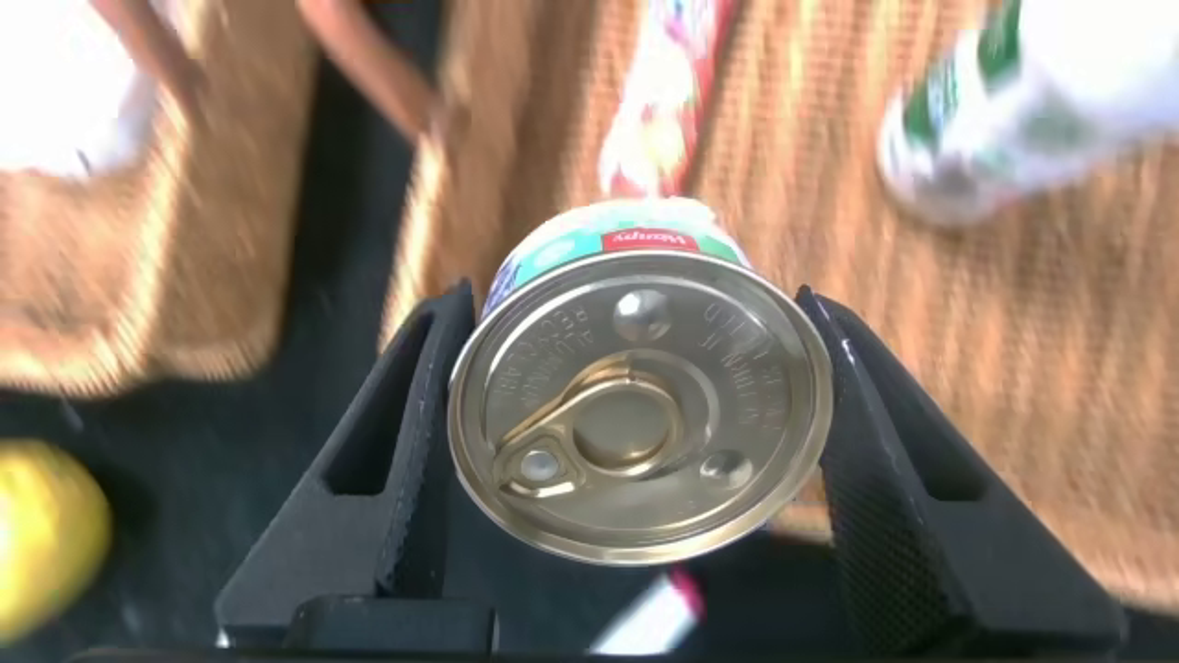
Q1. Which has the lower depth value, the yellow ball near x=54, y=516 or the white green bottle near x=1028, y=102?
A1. The white green bottle.

